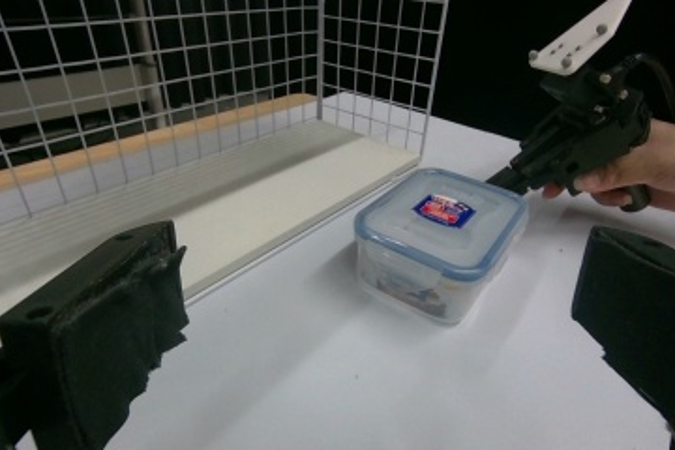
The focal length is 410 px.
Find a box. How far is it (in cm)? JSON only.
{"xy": [439, 227], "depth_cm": 27.0}
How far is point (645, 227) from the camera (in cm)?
37.9
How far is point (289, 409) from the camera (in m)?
0.21
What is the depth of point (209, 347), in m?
0.24
